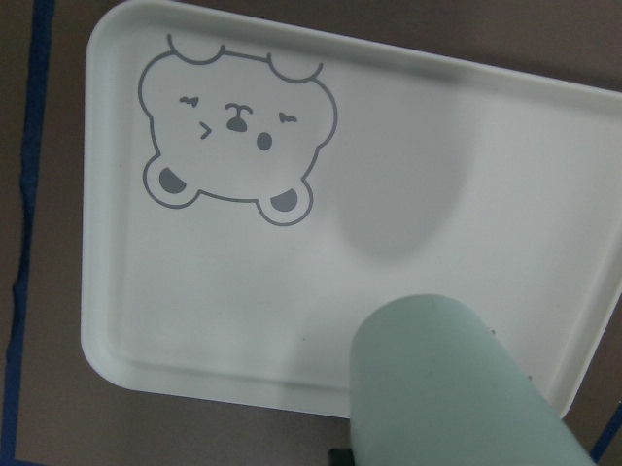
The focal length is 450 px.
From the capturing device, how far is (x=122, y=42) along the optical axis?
0.710 ft

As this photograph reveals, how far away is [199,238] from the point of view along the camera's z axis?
10.05 inches

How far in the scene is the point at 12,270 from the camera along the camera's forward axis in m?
0.26

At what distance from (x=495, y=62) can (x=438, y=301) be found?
0.435ft

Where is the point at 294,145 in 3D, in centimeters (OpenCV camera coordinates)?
(-0.9, -4.6, 24.0)

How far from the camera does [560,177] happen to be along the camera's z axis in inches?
9.84

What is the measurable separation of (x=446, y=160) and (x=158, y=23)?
0.532 ft

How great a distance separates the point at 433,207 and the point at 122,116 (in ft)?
0.57

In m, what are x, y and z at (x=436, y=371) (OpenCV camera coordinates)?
(0.037, 0.042, 0.134)

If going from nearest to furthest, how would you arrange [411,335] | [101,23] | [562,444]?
[562,444] < [411,335] < [101,23]

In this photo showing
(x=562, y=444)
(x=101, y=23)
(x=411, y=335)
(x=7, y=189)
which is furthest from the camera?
(x=7, y=189)

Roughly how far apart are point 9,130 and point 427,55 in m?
0.22

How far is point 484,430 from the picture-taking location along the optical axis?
0.11 m

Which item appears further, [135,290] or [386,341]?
[135,290]

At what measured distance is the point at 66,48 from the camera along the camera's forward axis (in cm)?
22.2

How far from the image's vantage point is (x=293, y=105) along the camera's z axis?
0.23m

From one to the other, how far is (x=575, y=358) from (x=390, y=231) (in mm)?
152

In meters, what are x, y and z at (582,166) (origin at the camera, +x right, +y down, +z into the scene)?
(0.149, -0.036, 0.248)

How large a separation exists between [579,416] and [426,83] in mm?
251

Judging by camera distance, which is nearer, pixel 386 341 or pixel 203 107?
pixel 386 341

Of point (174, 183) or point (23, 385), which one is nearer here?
point (174, 183)

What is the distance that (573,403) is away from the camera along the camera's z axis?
0.30 metres

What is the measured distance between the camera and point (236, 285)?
0.872 feet
